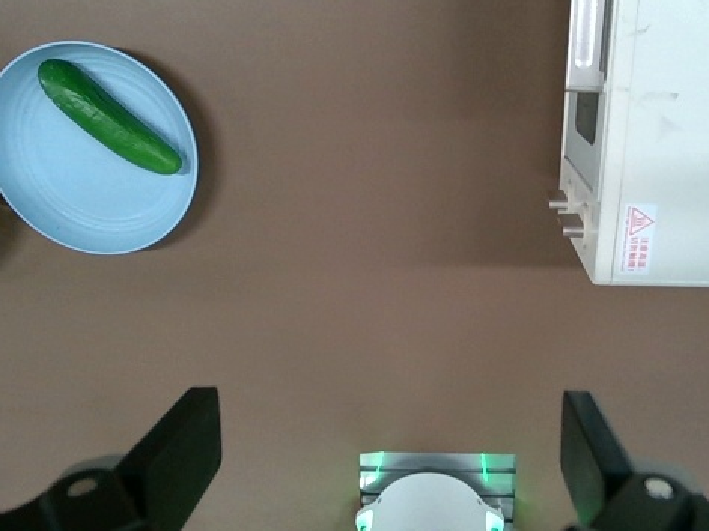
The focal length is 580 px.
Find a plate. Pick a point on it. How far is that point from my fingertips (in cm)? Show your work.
Where the fingertips would meet: at (402, 391), depth ≈ 15.5 cm
Plate: at (86, 197), depth ≈ 62.6 cm
Ahead = object depth - fingertip depth = 62.6 - 15.5 = 47.1 cm
Right of the fingertips ≈ -37.3 cm
Down from the fingertips ≈ -4.7 cm
Distance = √(ahead² + right² + down²) = √(47.1² + (-37.3)² + (-4.7)²) = 60.3 cm
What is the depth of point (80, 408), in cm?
71.1
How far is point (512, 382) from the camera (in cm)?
69.1
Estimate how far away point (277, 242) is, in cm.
64.7
